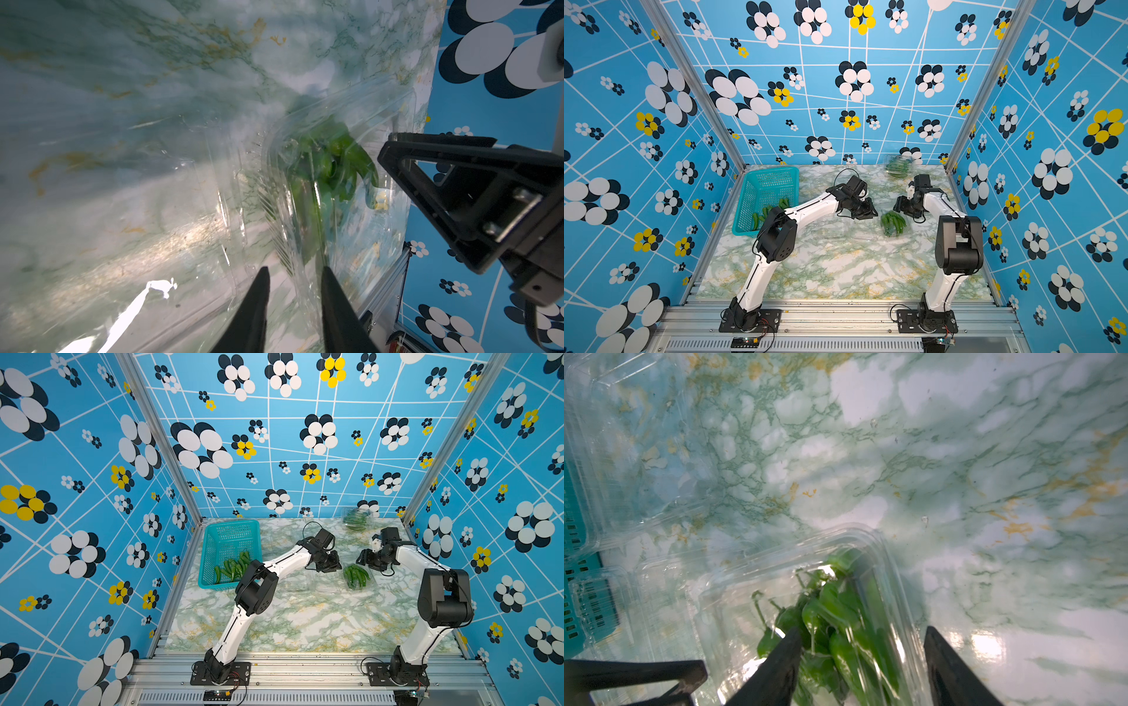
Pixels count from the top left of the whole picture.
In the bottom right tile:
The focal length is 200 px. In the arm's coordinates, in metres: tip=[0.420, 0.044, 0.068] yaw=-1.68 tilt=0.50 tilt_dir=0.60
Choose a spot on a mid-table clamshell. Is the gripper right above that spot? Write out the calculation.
Mid-table clamshell: pixel (723, 622)
Spot straight below the gripper: (880, 592)
Gap right in the picture ≈ -0.175 m
Gap up in the picture ≈ -0.058 m
Picture right, in the arm's axes = (cos(yaw), sin(yaw)) = (cos(-1.68), sin(-1.68)) = (-0.109, -0.994)
Picture up, in the arm's axes = (-sin(yaw), cos(yaw)) = (0.994, -0.109)
Move = gap right * picture right + gap up * picture up = -0.175 * (-0.109, -0.994) + (-0.058) * (0.994, -0.109) = (-0.039, 0.180) m
Goal = tip + move = (0.420, 0.044) + (-0.039, 0.180) = (0.381, 0.224) m
Length of the move = sqrt((-0.039)^2 + 0.180^2) = 0.184 m
Lined up (within 0.02 m)? 0.184 >= 0.02, so no
